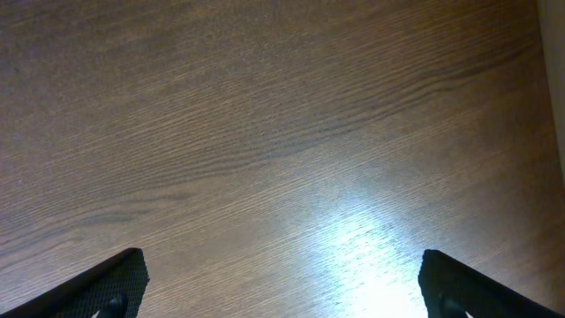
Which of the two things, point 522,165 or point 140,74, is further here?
point 522,165

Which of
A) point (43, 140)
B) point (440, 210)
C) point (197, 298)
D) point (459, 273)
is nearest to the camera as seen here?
point (459, 273)

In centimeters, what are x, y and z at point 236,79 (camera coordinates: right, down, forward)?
(-3.7, -6.6, 24.0)

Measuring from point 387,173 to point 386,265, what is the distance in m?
0.10

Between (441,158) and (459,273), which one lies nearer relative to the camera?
(459,273)

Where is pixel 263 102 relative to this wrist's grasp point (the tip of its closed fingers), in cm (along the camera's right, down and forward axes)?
(-1.4, -8.2, 15.2)

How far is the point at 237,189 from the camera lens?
0.26 metres

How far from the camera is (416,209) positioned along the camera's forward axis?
0.946 ft

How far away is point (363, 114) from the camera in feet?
0.86

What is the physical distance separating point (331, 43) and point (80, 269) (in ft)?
0.96

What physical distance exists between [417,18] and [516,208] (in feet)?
0.76

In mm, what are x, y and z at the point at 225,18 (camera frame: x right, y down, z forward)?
(-44, -114, 232)

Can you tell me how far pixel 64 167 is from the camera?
0.23 m

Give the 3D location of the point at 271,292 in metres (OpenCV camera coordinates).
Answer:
(-0.008, 0.131, 0.278)

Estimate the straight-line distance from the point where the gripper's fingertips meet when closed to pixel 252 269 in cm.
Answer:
19.2

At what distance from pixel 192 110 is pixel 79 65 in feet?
0.30

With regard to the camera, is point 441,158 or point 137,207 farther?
point 441,158

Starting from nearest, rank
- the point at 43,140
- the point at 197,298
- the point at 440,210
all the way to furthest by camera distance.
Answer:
1. the point at 43,140
2. the point at 197,298
3. the point at 440,210

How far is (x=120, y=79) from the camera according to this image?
227 millimetres

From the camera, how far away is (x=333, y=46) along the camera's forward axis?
249mm

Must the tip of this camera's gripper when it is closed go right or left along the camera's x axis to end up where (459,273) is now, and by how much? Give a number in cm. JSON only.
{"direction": "right", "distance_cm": 4.8}

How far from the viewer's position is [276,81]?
0.806ft

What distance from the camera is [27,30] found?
0.695ft

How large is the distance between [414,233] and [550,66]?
0.21 metres

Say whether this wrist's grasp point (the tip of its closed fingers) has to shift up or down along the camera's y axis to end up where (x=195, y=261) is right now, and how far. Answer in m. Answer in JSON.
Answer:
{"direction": "down", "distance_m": 0.059}

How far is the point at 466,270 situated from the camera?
74 millimetres

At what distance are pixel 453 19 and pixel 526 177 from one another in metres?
0.19
